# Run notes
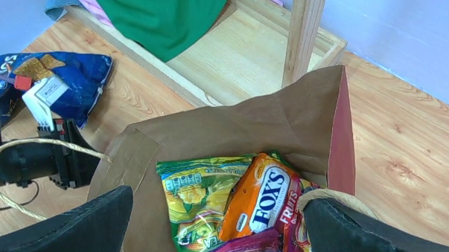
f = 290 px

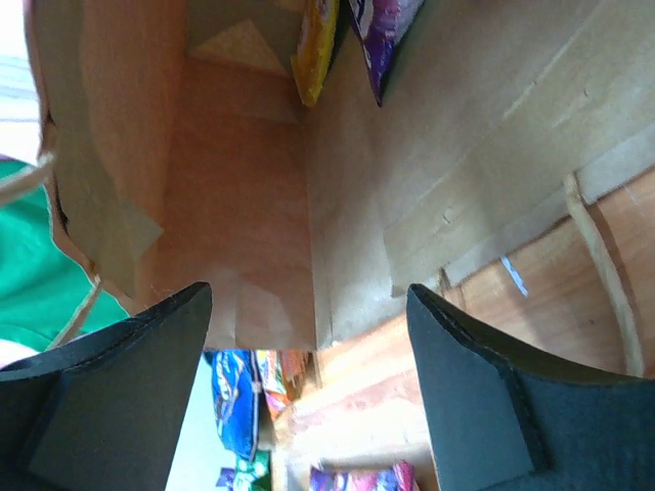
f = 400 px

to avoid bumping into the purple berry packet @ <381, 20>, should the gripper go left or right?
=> left
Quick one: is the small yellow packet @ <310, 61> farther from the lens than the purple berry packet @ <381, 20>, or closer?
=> farther
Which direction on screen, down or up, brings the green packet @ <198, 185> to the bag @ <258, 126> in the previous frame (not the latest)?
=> up
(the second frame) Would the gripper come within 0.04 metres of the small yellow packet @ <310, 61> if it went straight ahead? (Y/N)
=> Y.
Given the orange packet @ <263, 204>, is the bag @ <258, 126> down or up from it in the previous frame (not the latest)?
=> up
